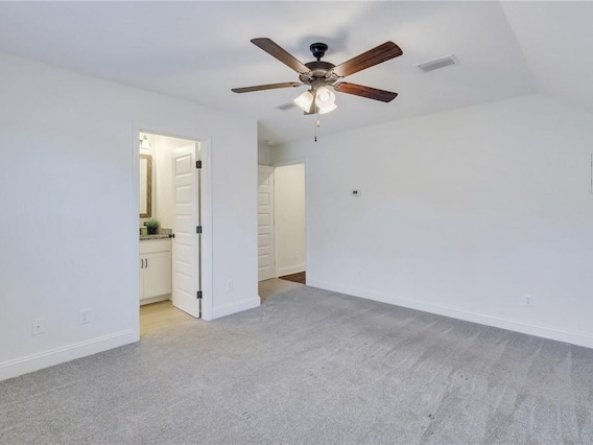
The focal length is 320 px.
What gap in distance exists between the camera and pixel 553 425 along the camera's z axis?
73.5 inches

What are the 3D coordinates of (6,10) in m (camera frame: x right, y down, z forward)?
(-1.76, -1.29, 2.01)

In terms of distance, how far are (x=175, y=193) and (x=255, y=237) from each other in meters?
1.20

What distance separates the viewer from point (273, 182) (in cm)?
606

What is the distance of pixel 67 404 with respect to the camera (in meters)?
2.19

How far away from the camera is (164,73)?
9.36 feet

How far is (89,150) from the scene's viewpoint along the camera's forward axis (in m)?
2.93

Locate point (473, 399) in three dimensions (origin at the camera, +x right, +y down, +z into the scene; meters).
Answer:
(1.22, 1.22, 2.14)

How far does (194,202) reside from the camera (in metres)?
3.90

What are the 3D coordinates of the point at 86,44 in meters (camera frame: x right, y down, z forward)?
(-1.53, -1.30, 2.38)

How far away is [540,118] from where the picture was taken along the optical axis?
3.13m

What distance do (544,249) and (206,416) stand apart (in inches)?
136

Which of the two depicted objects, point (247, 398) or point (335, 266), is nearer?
point (247, 398)

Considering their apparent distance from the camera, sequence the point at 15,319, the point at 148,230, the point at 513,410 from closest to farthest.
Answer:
the point at 513,410
the point at 15,319
the point at 148,230

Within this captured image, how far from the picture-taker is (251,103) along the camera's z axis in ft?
11.8

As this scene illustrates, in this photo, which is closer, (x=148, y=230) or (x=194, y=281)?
(x=194, y=281)

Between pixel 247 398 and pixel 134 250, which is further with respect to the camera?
pixel 134 250

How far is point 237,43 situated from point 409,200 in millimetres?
2859

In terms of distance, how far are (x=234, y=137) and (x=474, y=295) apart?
3456 millimetres

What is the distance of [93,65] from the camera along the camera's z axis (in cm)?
271

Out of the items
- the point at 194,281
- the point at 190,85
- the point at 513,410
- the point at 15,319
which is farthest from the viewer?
the point at 194,281

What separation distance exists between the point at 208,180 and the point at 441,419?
3.19 metres

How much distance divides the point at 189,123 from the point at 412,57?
7.88 feet
